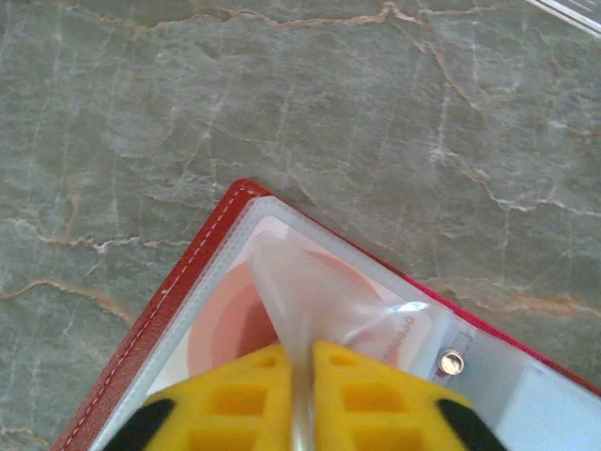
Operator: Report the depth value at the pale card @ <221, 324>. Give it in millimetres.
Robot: Maybe 106 millimetres.
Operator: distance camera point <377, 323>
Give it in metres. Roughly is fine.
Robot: 0.10 metres from the camera.
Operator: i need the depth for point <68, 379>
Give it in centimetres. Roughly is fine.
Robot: Somewhere near 11 centimetres.
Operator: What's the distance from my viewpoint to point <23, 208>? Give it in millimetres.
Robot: It's roughly 115 millimetres from the lens.
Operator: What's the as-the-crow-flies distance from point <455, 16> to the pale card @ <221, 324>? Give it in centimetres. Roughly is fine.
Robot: That's roughly 13 centimetres.
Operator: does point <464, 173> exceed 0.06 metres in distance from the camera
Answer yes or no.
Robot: yes
